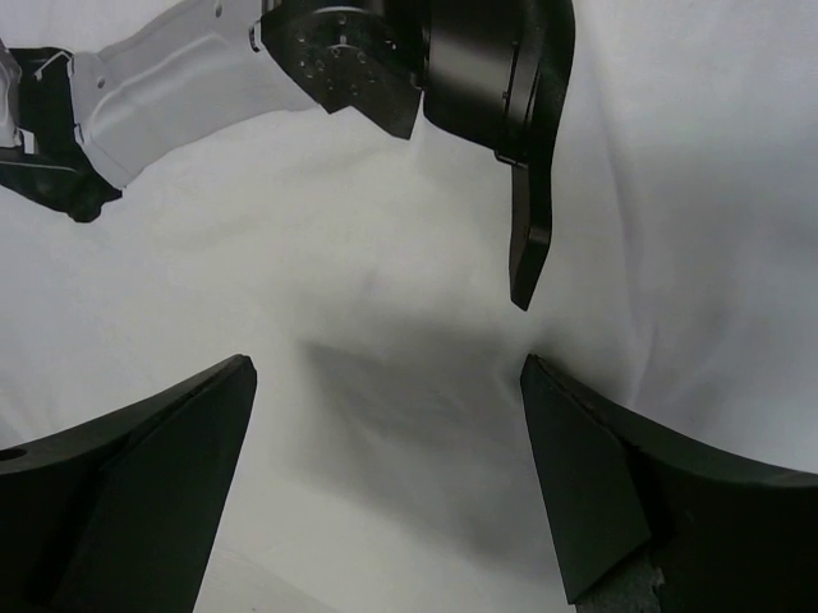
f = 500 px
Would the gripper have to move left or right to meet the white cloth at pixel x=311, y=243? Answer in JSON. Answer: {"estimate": "left"}
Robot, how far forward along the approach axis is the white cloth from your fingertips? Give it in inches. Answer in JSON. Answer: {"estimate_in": 1.5}
